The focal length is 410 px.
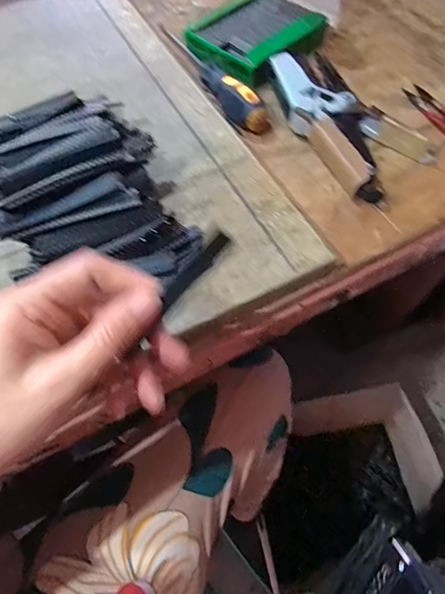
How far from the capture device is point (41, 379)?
19.2 centimetres

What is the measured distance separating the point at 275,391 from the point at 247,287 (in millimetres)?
186

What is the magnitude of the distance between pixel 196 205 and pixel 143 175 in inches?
2.06

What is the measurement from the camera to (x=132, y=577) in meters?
0.36

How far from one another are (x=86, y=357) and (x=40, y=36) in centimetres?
44.8

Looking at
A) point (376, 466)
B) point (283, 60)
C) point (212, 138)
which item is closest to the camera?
point (212, 138)

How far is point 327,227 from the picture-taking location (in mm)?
351

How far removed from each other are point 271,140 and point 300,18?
0.17 metres

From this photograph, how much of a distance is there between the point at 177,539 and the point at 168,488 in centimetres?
4.7

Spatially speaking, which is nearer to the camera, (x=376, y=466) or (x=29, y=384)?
(x=29, y=384)

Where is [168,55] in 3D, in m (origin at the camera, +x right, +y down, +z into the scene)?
(-0.059, -0.267, 0.445)

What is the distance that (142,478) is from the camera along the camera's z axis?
1.271 feet

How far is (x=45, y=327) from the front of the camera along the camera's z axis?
19.8 centimetres

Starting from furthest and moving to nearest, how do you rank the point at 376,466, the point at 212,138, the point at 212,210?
the point at 376,466, the point at 212,138, the point at 212,210

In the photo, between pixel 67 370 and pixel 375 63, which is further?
pixel 375 63

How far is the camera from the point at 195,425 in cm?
40.4

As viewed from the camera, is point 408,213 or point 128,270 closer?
point 128,270

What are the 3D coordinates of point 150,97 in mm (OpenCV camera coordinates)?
(-74, -205, 416)

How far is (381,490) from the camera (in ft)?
3.02

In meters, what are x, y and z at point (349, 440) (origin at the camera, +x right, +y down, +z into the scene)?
(0.313, 0.353, 1.015)

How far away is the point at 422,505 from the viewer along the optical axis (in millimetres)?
752

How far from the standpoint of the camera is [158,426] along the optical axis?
0.41m

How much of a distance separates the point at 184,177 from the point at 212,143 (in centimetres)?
4.9
